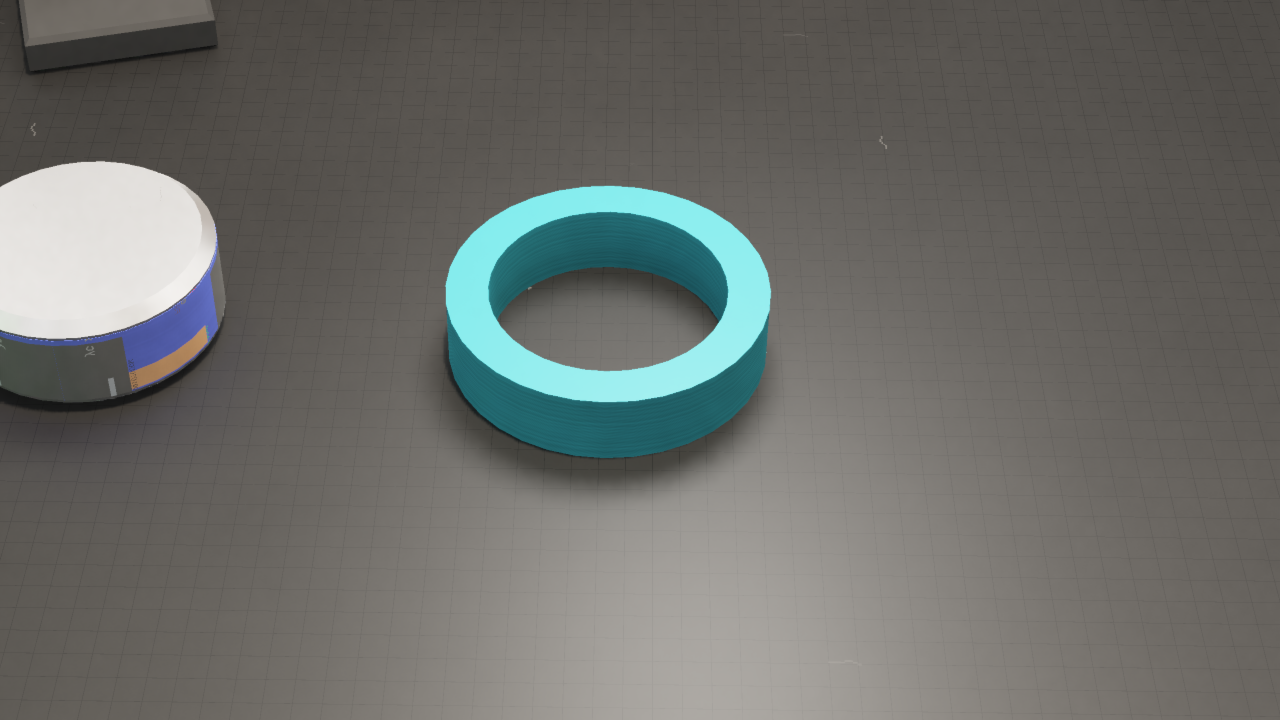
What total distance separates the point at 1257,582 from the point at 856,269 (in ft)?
0.573

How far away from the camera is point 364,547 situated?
0.669 metres

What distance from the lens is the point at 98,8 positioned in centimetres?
84.1

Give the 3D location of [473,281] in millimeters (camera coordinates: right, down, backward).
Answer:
(-53, -25, -719)

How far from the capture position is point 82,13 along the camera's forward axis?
0.838m

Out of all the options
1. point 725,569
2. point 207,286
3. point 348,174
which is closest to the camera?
point 725,569

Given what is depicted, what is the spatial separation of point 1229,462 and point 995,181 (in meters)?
0.148

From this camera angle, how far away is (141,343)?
27.48 inches

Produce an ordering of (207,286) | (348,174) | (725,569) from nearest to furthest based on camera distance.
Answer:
(725,569), (207,286), (348,174)

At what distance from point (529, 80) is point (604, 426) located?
0.196 m

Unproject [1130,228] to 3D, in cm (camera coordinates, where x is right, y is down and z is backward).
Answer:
(16.9, -4.5, -78.1)

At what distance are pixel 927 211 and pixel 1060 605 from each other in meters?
0.179

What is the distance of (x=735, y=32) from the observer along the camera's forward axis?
862 millimetres

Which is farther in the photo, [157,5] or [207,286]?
[157,5]

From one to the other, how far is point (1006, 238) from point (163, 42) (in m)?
0.317

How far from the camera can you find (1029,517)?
68.2 centimetres

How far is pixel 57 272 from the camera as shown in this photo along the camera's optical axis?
703mm

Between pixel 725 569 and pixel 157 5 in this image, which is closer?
pixel 725 569

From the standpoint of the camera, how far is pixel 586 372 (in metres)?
0.690

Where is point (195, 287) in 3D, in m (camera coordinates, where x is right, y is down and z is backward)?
(-0.138, -0.023, -0.706)

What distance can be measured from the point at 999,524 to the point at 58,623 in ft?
0.906

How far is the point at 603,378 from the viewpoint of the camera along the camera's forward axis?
68.8cm

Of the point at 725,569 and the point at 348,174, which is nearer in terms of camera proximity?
the point at 725,569
